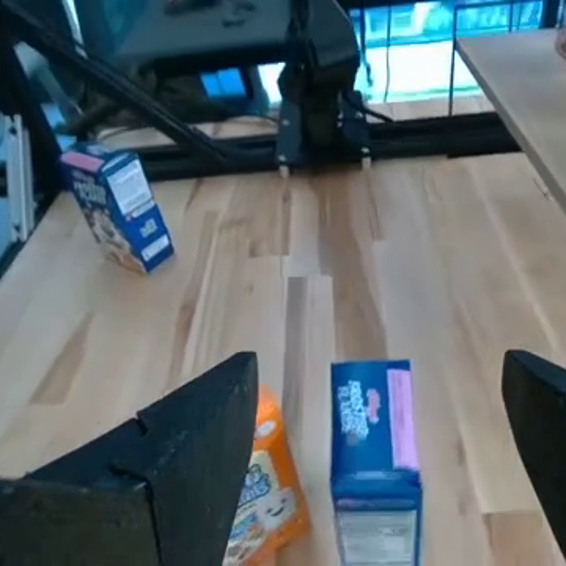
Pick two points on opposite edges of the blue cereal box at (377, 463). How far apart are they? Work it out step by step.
Real size ≈ 3.7 cm
Edge pixels: (332, 463), (417, 463)
Size in pixels = 417 − 332 = 85 px
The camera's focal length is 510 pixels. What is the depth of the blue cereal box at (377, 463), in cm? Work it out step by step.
Depth = focal length × real size / size in pixels = 510 × 3.7 / 85 = 22.2 cm
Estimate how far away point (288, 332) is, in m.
0.462
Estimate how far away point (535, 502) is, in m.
0.330
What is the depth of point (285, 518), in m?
0.306
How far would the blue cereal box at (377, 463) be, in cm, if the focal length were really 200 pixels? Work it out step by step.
Depth = focal length × real size / size in pixels = 200 × 3.7 / 85 = 8.7 cm
